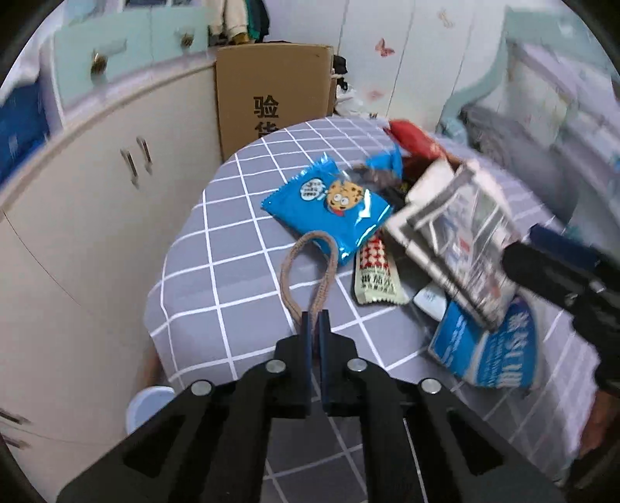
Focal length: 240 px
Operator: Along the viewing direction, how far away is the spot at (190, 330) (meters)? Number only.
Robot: 0.125
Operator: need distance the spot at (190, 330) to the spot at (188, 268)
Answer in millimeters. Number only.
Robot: 46
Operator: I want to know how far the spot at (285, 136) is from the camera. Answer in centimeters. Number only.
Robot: 28.8
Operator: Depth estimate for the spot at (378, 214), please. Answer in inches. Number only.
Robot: 6.1
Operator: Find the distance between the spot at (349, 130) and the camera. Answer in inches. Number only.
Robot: 12.7
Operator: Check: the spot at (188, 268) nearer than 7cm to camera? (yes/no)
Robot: No.
